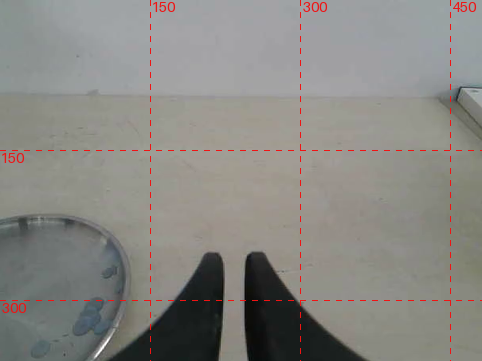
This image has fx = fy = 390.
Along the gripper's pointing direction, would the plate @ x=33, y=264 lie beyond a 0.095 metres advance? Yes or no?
Yes
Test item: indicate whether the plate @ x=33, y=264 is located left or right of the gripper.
Left
